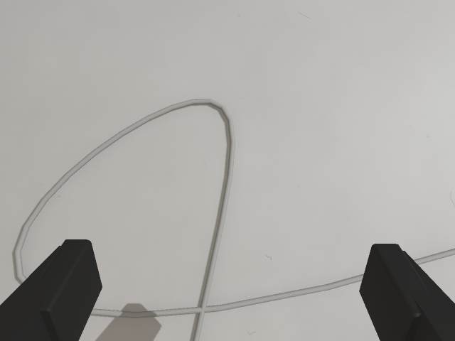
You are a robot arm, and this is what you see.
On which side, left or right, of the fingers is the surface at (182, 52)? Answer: left
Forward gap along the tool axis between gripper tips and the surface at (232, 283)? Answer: 2.3 inches
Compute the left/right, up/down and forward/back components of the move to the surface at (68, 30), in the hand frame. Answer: left 3.9 inches, then up 2.0 inches, then forward 5.7 inches
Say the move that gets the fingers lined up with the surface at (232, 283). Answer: right 0.0 inches, then down 2.8 inches
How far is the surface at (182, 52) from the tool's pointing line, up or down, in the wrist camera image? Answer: up 1.5 inches
